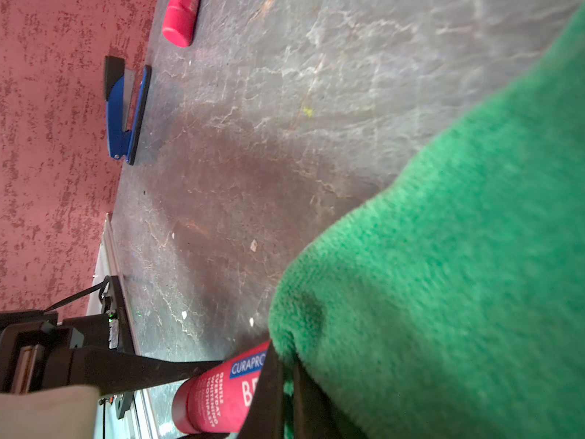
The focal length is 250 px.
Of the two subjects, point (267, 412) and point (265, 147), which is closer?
point (267, 412)

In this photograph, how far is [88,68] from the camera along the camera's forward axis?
45.3 centimetres

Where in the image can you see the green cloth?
(474, 266)

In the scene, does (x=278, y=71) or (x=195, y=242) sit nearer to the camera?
(x=278, y=71)

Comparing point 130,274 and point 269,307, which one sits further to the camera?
point 130,274

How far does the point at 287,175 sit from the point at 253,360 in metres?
0.092

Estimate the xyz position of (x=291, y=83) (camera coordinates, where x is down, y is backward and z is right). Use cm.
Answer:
(-7.7, -14.8, -0.1)

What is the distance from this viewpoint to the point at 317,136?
0.426 ft

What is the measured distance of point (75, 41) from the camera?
42.9 centimetres

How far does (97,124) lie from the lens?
19.42 inches

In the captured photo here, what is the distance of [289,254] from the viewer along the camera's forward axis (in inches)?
5.38

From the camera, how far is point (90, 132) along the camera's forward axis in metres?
0.492

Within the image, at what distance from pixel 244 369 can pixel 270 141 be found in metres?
0.122

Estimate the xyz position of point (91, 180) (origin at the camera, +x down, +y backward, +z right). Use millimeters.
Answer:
(-78, -526, -436)

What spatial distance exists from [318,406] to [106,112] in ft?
1.613

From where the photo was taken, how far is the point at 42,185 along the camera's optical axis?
47.9cm

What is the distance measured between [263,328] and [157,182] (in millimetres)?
258

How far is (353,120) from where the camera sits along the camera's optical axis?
11.5 cm
